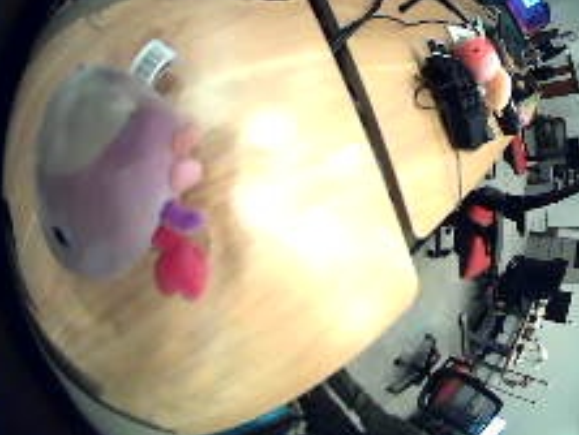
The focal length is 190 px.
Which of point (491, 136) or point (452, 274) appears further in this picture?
point (452, 274)

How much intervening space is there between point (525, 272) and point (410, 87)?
2.46 m

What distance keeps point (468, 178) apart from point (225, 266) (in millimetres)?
476

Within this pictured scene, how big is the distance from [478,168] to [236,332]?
0.56m

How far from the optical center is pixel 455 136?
0.818ft

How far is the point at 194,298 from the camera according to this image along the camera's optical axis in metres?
0.11

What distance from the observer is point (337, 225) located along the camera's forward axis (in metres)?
0.19

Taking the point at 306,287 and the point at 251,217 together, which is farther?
the point at 306,287

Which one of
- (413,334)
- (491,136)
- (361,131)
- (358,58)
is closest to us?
(361,131)

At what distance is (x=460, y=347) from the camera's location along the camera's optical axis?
166.8 centimetres

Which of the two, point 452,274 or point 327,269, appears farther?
point 452,274

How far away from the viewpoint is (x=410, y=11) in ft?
0.70

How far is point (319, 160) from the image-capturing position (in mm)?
174

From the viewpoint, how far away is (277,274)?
0.588 feet

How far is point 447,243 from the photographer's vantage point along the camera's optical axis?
130.6cm

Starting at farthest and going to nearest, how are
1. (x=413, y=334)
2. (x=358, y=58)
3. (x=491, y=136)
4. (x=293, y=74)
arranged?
(x=413, y=334), (x=491, y=136), (x=358, y=58), (x=293, y=74)

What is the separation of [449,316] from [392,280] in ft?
6.99

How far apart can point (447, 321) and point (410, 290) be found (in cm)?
208.7

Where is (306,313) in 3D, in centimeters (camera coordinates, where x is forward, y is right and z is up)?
(19.1, 1.2, -9.6)

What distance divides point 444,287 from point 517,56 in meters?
1.84

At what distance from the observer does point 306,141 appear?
16.8 cm

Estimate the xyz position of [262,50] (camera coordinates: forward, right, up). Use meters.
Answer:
(0.145, -0.037, 0.148)

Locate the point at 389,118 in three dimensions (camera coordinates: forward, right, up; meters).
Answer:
(0.237, 0.142, 0.146)
